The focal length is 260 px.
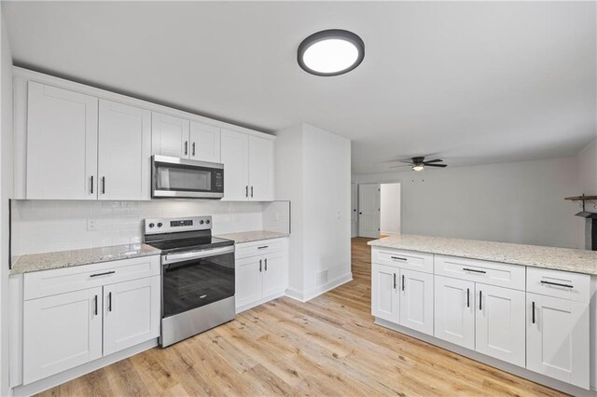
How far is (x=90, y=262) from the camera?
200cm

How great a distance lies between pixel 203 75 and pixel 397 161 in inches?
219

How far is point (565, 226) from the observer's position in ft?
19.5

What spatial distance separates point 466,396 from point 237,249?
7.83 feet

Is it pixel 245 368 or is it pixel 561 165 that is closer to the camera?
pixel 245 368

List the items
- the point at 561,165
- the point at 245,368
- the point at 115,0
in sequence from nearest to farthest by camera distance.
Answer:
the point at 115,0 → the point at 245,368 → the point at 561,165

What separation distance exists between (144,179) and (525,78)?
353 cm

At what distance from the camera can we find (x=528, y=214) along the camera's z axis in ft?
21.1

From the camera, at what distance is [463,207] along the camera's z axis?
730cm

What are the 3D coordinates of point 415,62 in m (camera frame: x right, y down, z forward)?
(0.87, -1.00, 1.92)

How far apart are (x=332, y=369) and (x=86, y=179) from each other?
2.61 m

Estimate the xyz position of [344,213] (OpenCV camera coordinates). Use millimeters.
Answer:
(745, 248, 4188)

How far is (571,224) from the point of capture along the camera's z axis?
589cm

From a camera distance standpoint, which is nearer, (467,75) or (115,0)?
(115,0)

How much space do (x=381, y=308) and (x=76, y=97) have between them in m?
3.45

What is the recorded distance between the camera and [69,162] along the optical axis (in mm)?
2162

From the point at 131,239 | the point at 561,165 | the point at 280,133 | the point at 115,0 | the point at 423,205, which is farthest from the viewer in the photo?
the point at 423,205

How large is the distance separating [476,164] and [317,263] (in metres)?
5.82

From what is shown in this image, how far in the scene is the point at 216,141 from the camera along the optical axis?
10.4ft

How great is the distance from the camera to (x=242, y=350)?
7.63 feet

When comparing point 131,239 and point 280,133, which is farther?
point 280,133

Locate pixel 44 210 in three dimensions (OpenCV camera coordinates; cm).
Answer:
(-224, 10, 229)

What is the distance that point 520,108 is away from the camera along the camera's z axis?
282 centimetres
